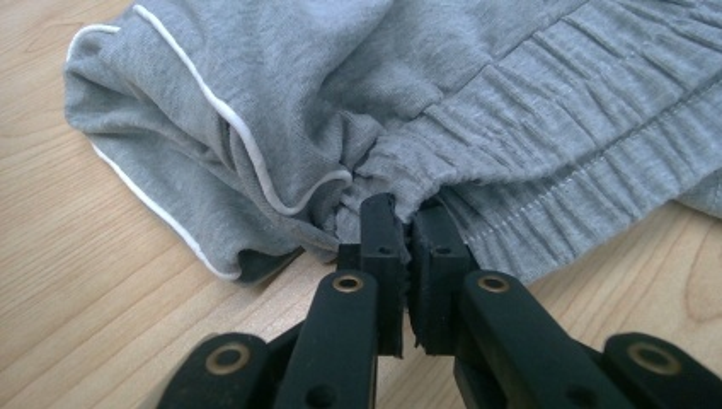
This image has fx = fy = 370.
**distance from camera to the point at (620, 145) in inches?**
4.3 in

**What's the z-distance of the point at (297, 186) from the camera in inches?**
4.0 in

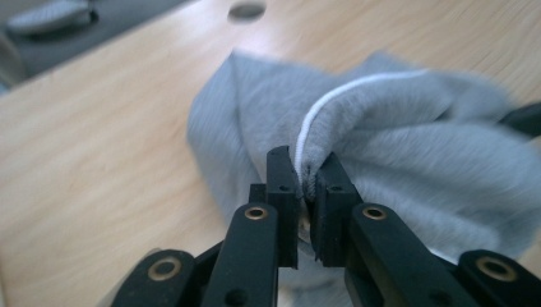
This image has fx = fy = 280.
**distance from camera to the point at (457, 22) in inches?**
11.7 in

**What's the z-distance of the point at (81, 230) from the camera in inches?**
8.1 in

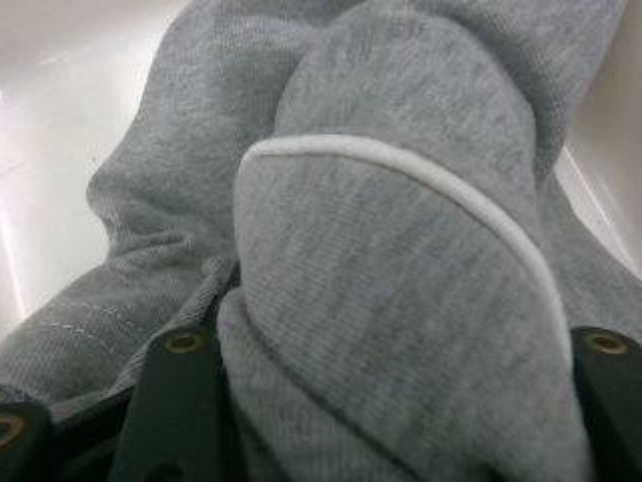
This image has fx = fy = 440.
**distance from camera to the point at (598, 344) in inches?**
3.0 in

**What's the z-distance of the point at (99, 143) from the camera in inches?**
5.7 in

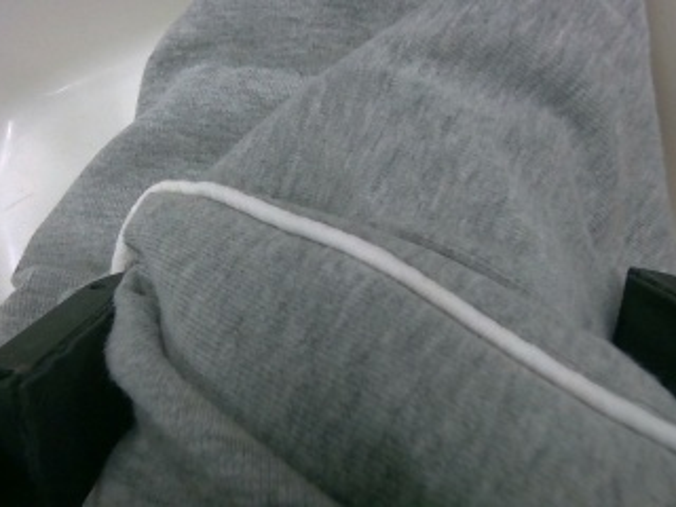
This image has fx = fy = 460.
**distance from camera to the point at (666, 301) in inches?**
3.0 in

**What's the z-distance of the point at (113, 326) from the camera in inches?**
2.9 in

